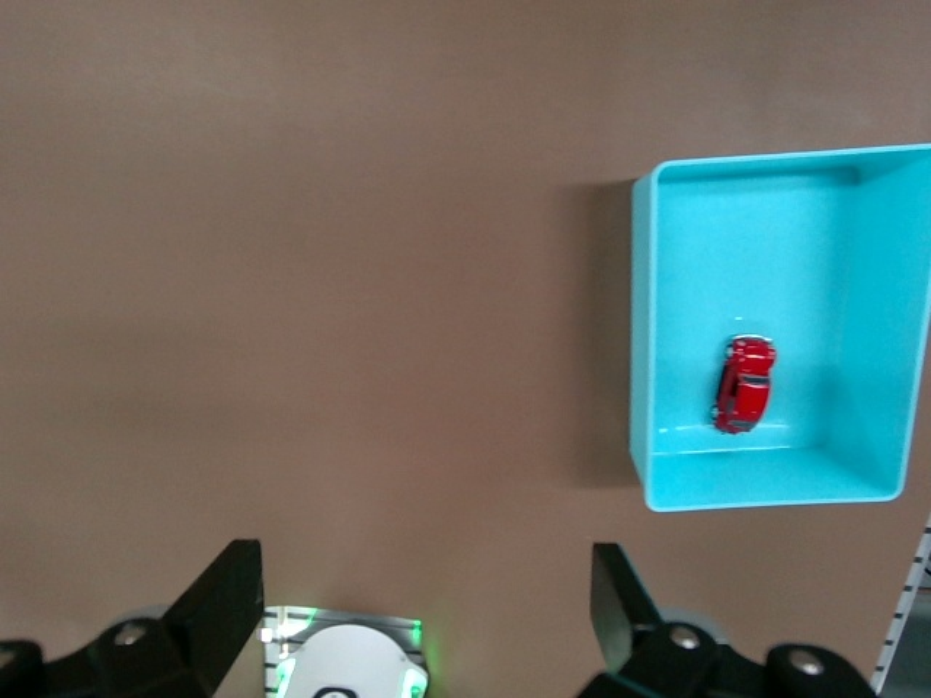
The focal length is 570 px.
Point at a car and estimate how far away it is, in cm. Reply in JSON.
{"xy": [745, 384], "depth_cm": 57.1}
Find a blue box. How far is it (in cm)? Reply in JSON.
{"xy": [793, 247], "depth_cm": 56.7}
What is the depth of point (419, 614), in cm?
69.6
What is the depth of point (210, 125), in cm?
54.9
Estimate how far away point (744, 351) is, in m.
0.576
